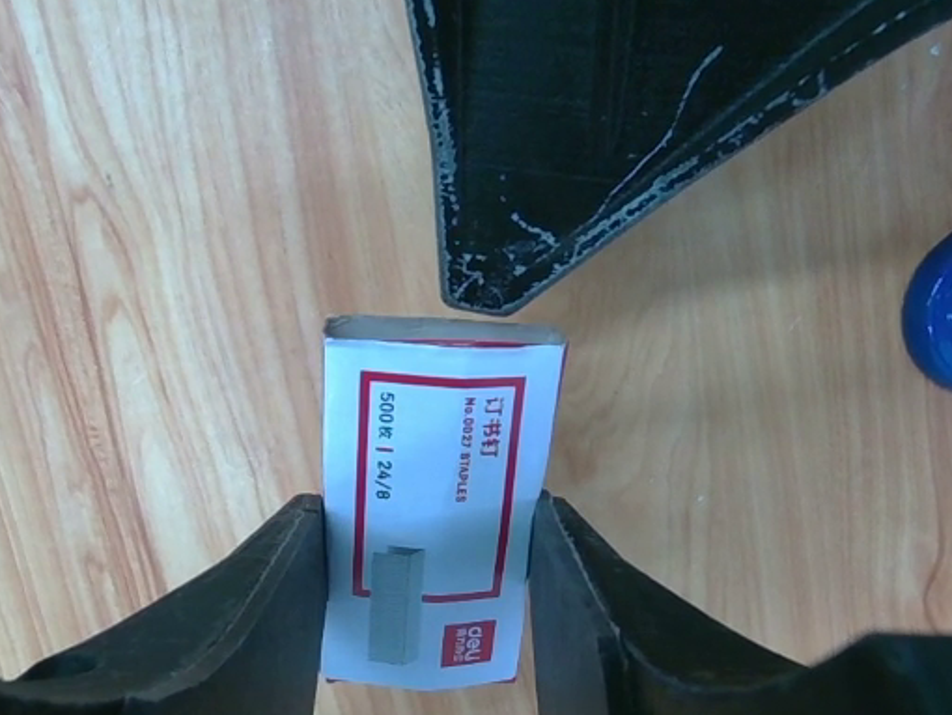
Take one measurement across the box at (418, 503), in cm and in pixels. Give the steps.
Real size ~ 3.6 cm
Edges: (326, 500), (535, 507)
Apparent size = sqrt((535 - 326)**2 + (507 - 500)**2) = 209 px
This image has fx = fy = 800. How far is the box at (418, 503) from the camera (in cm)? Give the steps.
Distance = focal length * real size / apparent size = 800 * 3.6 / 209 = 13.8 cm
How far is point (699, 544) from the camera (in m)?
0.19
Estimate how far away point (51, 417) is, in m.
0.18
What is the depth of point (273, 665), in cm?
9.9
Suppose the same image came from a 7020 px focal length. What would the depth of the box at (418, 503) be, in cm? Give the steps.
Distance = focal length * real size / apparent size = 7020 * 3.6 / 209 = 120.9 cm
